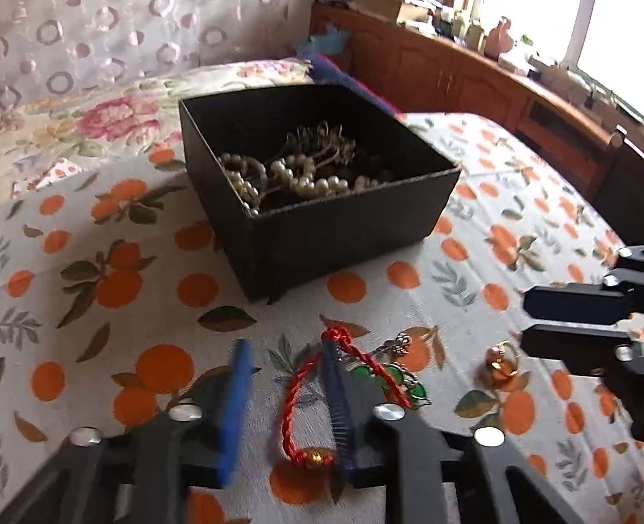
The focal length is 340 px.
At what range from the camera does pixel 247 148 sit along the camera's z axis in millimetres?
234

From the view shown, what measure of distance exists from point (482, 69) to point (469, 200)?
1.272m

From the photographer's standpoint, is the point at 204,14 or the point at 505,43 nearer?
the point at 505,43

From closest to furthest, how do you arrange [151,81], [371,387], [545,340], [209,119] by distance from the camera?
[371,387]
[545,340]
[209,119]
[151,81]

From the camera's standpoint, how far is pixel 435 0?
144.1cm

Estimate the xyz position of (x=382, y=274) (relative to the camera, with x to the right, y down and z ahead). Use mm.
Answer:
(35, 7, 191)

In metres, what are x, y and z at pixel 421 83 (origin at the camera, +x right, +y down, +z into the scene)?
(0.503, -0.860, 1.411)

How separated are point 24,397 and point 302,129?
255 millimetres

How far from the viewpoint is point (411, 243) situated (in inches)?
8.19

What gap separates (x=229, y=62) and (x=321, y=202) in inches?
83.14

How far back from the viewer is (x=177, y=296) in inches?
6.24

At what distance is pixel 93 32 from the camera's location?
3.785 feet

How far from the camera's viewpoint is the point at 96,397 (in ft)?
0.379

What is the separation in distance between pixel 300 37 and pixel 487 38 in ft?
3.997

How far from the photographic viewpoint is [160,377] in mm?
130

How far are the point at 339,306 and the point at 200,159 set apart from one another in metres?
0.109

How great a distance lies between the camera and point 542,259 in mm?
231

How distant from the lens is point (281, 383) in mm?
140

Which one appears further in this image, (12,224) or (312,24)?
(312,24)

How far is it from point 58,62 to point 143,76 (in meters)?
0.541

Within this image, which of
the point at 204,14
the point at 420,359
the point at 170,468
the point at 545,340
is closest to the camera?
the point at 170,468

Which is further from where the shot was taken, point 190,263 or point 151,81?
point 151,81

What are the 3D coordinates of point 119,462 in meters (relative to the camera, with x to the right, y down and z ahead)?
(-0.045, 0.047, 0.057)
